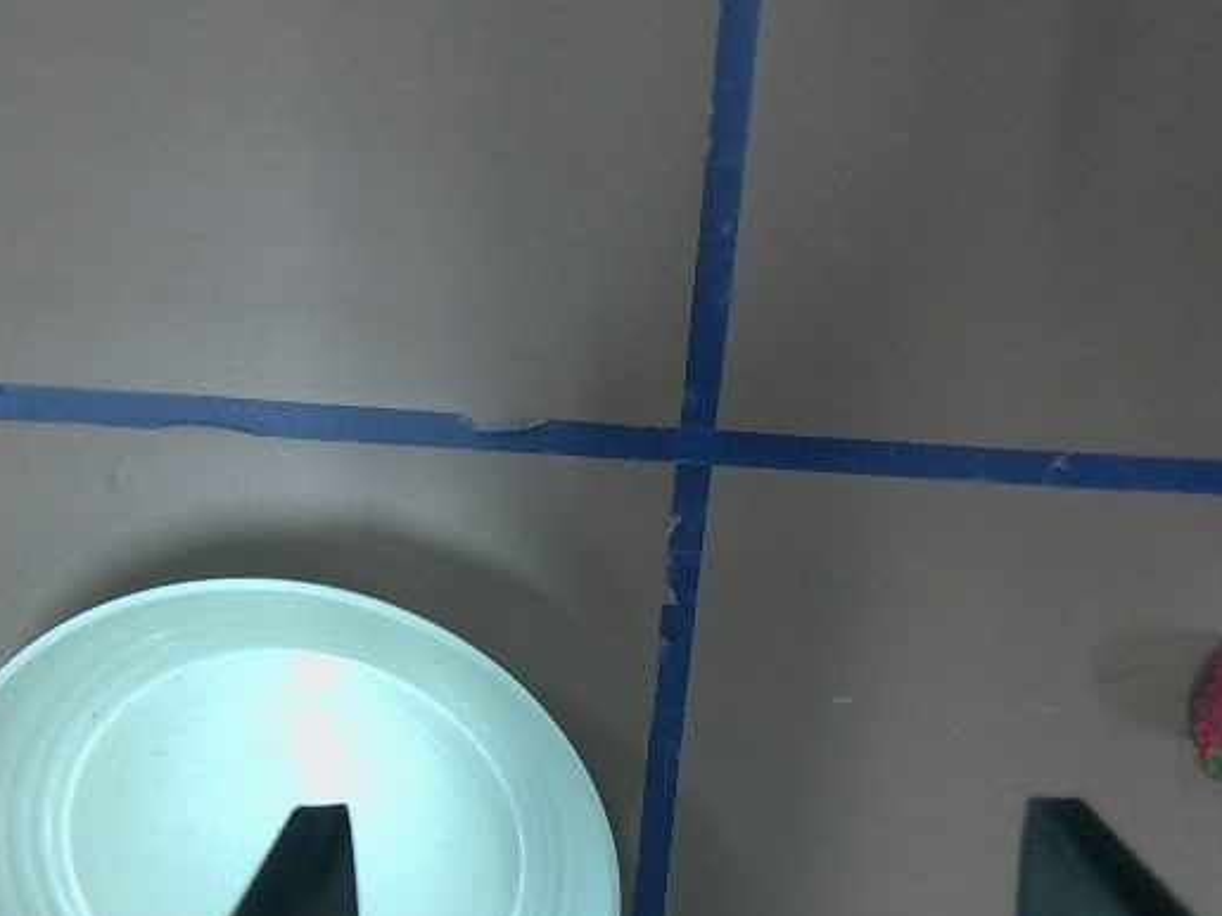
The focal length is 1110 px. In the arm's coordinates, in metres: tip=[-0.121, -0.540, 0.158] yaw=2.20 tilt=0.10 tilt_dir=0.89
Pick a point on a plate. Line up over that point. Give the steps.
Plate: at (119, 781)
Going straight down, the gripper lands at: (643, 540)
Offset right in the picture ≈ -0.154 m
Offset up in the picture ≈ -0.067 m
Picture right, in the arm's axes = (cos(yaw), sin(yaw)) = (cos(2.20), sin(2.20)) = (-0.589, 0.808)
Picture up, in the arm's axes = (-sin(yaw), cos(yaw)) = (-0.808, -0.589)
Move = offset right · picture right + offset up · picture up = -0.154 · (-0.589, 0.808) + (-0.067) · (-0.808, -0.589) = (0.145, -0.085) m
Goal = tip + move = (-0.121, -0.540) + (0.145, -0.085) = (0.024, -0.625) m
Length of the move = √(0.145² + (-0.085)²) = 0.168 m
Lined up already (within 0.02 m)? 0.168 ≥ 0.02, so no
